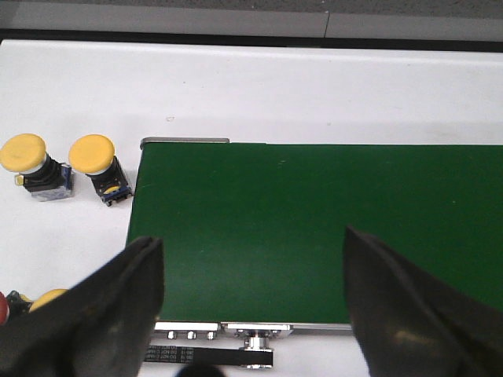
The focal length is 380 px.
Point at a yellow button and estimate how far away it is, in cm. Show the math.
Location: (91, 153)
Edge pixels: (69, 154), (113, 154)
Apparent size = 113 − 69 = 44 px
Physical size ≈ 3.6 cm
Depth = focal length × physical size / apparent size = 380 × 3.6 / 44 = 31.1 cm
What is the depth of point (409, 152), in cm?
33.4
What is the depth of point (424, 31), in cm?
46.4
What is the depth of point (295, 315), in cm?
27.5
